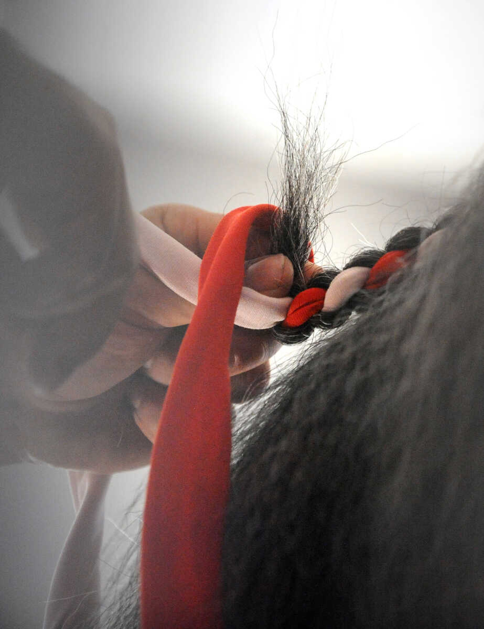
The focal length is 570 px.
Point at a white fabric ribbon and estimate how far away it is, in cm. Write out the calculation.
Position in the image: (188, 273)
Edge pixels: (138, 236), (277, 322)
Apparent size = sqrt((277 - 138)**2 + (322 - 236)**2) = 163 px
Actual size ~ 6.5 cm
Distance = focal length * actual size / apparent size = 570 * 6.5 / 163 = 22.7 cm
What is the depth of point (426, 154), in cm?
22.9
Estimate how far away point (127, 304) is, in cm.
23.9
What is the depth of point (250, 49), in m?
0.250
